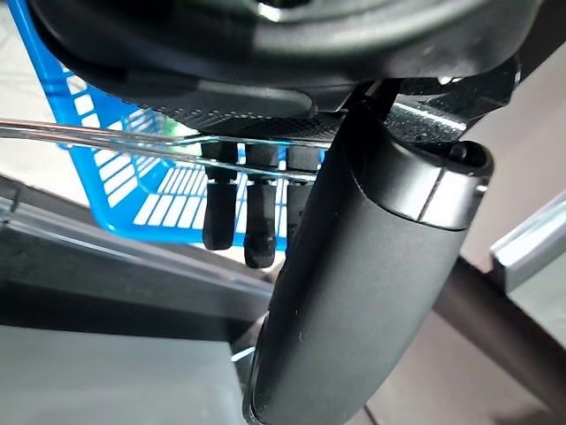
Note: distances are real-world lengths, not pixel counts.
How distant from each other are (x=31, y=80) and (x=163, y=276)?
0.497 meters

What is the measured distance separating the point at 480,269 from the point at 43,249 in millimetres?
948

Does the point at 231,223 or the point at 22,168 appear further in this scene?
the point at 22,168

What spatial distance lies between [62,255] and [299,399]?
27.82 inches

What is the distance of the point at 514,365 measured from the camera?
78.2 centimetres

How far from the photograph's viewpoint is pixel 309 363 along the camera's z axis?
79 millimetres

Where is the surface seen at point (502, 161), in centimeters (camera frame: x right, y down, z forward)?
(53.5, -12.1, 72.0)

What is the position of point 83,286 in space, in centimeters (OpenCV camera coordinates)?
(-48.7, 18.1, 67.6)

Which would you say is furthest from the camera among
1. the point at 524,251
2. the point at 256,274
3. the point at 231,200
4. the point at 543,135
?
the point at 256,274

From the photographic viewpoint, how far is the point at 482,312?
2.816 feet

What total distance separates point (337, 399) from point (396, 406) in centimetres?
103.6

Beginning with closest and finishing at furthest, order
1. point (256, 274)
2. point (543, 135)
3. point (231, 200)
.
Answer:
point (231, 200)
point (543, 135)
point (256, 274)

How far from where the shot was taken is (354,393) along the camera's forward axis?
3.33 inches

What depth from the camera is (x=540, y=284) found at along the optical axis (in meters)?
0.637

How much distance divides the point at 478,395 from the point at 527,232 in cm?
60.5

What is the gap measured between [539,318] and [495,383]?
30.1 cm

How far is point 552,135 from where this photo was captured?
67.8cm

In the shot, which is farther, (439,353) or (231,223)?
(439,353)

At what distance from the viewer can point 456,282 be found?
92.0cm

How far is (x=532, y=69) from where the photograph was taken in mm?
777

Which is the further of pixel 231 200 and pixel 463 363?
pixel 463 363

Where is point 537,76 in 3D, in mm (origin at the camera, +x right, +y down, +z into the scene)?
(664, -358, 764)

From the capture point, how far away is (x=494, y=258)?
19.32 inches
